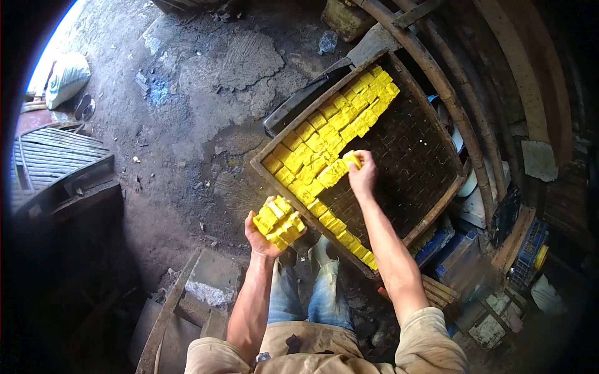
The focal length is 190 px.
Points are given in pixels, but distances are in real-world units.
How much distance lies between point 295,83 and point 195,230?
1.026m

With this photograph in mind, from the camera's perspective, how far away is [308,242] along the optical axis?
1136mm

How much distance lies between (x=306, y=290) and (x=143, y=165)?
4.507ft

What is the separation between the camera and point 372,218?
41.3 centimetres

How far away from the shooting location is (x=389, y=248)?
14.22 inches

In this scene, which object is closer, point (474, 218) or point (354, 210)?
point (354, 210)

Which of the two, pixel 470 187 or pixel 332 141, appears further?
pixel 470 187

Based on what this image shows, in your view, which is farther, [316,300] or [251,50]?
[251,50]

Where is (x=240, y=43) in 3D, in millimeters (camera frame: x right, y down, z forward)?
(-362, -799, 783)

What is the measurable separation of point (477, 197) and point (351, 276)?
1036mm

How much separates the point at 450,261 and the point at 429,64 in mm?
1117

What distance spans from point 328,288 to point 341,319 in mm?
162

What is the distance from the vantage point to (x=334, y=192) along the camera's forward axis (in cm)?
56.9

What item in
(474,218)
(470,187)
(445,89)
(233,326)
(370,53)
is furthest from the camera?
(470,187)

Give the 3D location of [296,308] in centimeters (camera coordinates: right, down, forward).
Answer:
(-3.3, 39.9, 55.4)

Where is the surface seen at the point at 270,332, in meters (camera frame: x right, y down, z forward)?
(-0.099, 0.400, 0.420)

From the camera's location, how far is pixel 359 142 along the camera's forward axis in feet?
1.779

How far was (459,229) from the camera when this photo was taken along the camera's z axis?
1087 mm

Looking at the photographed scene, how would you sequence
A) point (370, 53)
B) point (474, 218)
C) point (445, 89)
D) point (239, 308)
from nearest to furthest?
point (239, 308) → point (445, 89) → point (370, 53) → point (474, 218)

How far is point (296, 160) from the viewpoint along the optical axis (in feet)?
1.738

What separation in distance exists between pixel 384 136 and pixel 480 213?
2.491 feet

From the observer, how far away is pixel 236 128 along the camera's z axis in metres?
0.941

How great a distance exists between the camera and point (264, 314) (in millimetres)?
347
